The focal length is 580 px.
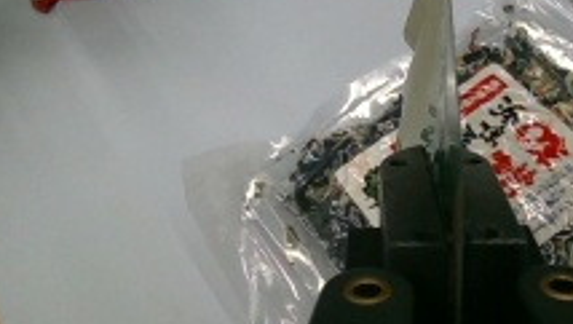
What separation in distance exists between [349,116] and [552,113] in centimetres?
11.6

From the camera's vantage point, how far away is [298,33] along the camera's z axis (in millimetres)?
388

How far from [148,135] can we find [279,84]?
0.087m

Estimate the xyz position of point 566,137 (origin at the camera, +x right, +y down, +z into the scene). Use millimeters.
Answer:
(154, -13, 302)

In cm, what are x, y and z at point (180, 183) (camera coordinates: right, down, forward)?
(-6.1, 1.3, 36.2)

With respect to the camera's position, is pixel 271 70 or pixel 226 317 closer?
pixel 226 317

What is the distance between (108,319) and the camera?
338mm

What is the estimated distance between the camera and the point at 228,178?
0.356 metres

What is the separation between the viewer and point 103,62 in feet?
1.353

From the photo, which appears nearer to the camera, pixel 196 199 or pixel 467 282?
pixel 467 282

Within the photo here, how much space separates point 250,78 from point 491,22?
0.514ft

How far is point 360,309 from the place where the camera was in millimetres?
67

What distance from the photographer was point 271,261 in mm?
329

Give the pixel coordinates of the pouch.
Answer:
(432, 33)

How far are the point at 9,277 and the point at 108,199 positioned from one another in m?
0.068

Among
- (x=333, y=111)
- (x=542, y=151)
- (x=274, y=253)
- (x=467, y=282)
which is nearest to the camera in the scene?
(x=467, y=282)

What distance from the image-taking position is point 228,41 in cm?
39.7

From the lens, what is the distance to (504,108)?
317 millimetres
